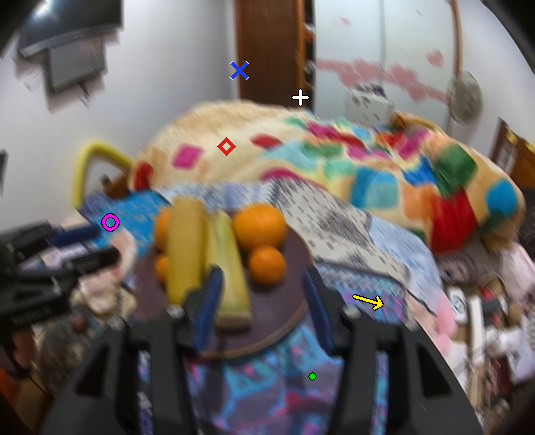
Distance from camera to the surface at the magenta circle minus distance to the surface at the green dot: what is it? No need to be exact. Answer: 17 centimetres
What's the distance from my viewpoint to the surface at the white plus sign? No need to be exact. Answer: 165 centimetres
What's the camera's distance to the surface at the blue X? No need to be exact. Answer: 212 centimetres
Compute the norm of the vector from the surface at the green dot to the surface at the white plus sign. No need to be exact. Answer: 201 centimetres
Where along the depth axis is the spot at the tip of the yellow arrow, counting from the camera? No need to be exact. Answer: 18 centimetres
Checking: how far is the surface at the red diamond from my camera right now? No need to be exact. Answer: 54 centimetres
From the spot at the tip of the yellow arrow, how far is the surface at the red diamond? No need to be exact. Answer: 52 centimetres
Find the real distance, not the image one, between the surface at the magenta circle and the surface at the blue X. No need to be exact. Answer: 265 centimetres
